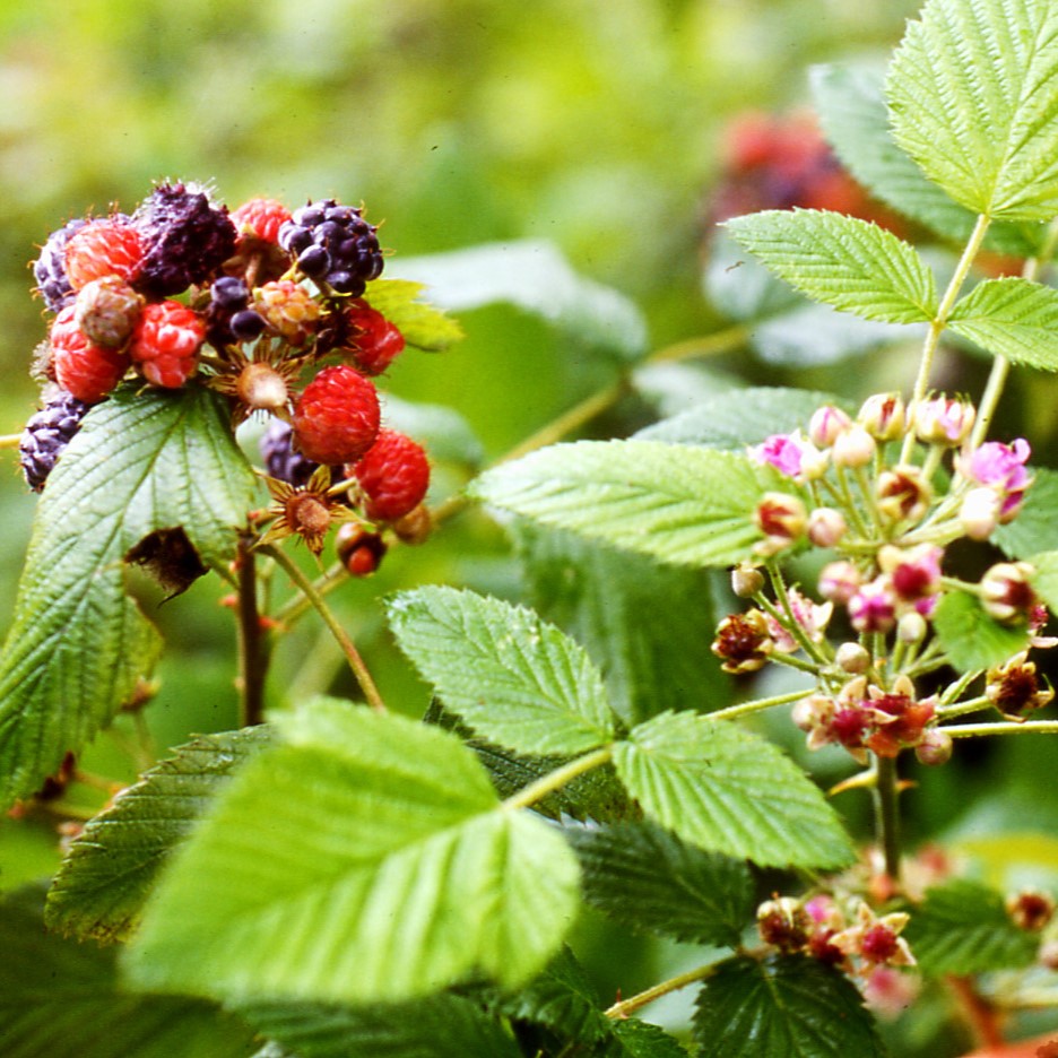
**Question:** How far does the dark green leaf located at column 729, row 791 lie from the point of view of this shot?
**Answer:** Approximately 0.197 m.

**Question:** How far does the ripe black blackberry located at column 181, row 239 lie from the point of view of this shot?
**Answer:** Approximately 0.215 m.

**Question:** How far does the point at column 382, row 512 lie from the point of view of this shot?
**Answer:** Approximately 0.234 m.

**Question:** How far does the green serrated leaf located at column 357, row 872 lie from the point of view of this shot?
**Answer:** Approximately 0.173 m.

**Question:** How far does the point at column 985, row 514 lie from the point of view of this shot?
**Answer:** Approximately 0.194 m.

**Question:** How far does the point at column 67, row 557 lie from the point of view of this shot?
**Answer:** Approximately 0.208 m.

